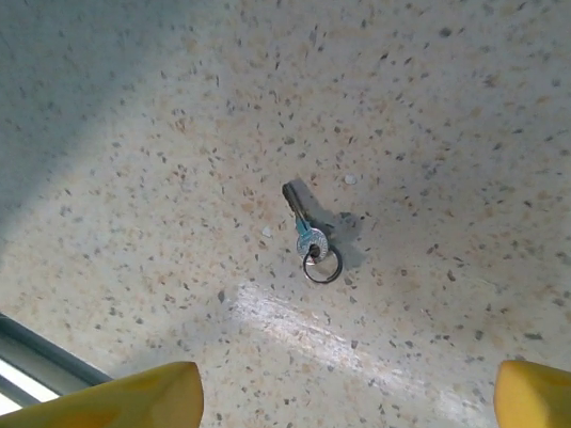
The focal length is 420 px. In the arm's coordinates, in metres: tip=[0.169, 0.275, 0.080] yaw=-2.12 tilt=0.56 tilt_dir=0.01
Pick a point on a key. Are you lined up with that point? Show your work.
Key: at (313, 242)
Spot straight below the gripper: (404, 322)
Offset right in the picture ≈ -0.036 m
Offset up in the picture ≈ 0.030 m
Picture right, in the arm's axes = (cos(yaw), sin(yaw)) = (cos(-2.12), sin(-2.12)) = (-0.522, -0.853)
Picture up, in the arm's axes = (-sin(yaw), cos(yaw)) = (0.853, -0.522)
Move = offset right * picture right + offset up * picture up = -0.036 * (-0.522, -0.853) + 0.030 * (0.853, -0.522) = (0.044, 0.015) m
Goal = tip + move = (0.169, 0.275) + (0.044, 0.015) = (0.213, 0.290) m
Distance to move = sqrt(0.044^2 + 0.015^2) = 0.046 m
Lined up (within 0.02 m)? 0.046 >= 0.02, so no
